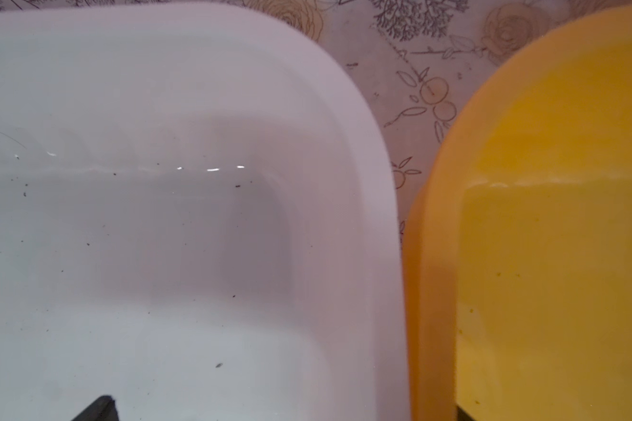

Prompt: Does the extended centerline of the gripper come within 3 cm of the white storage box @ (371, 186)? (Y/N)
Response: N

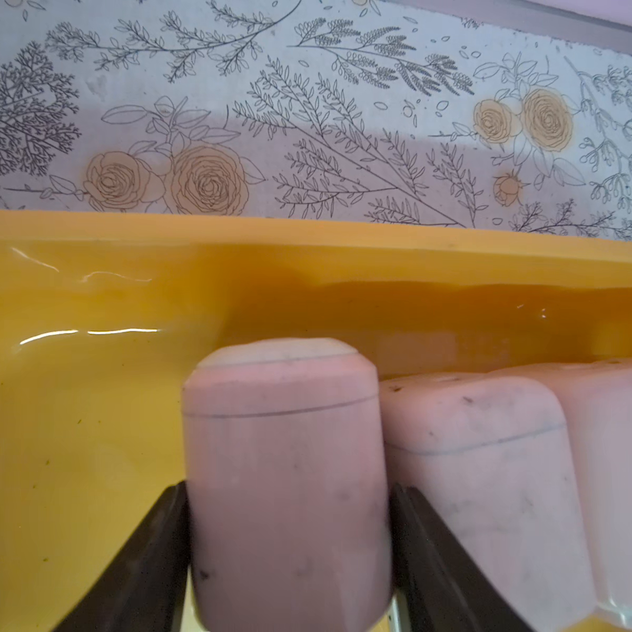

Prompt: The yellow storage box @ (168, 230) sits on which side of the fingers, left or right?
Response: left

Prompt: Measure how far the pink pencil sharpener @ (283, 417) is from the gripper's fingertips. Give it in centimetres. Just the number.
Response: 3.2

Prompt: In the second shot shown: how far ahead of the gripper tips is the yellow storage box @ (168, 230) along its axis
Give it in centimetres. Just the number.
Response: 3.3

